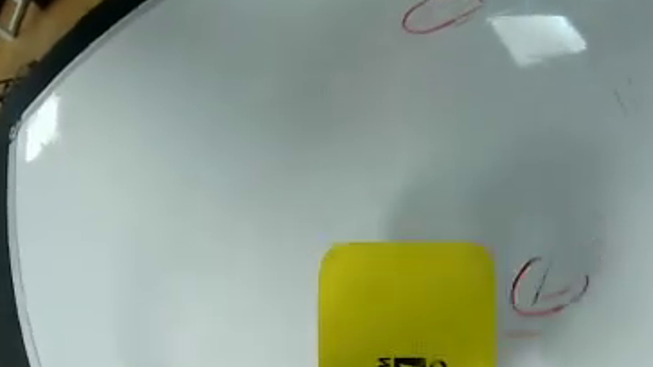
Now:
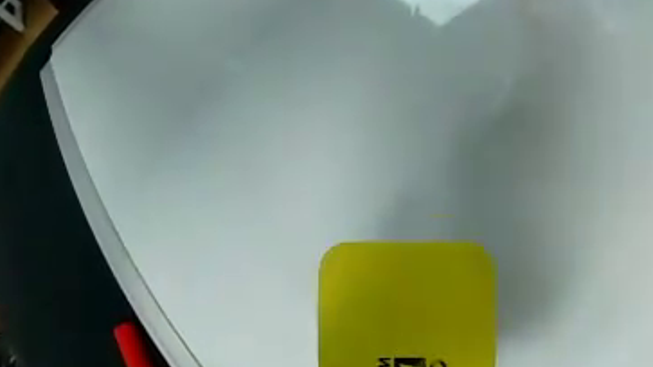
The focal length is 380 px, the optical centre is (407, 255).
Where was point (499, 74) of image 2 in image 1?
out of view
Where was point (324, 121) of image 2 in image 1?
out of view
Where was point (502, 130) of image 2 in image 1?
out of view
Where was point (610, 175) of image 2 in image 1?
out of view
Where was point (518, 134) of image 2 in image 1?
out of view
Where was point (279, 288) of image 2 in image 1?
out of view
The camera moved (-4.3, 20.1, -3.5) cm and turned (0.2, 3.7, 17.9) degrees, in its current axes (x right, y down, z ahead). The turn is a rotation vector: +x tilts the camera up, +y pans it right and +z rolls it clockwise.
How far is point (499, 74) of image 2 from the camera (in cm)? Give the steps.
Match in image 1: out of view, so can't triangulate
Depth ~ 19.5 cm
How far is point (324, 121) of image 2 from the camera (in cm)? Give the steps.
Match in image 1: out of view, so can't triangulate
Depth ~ 19.2 cm
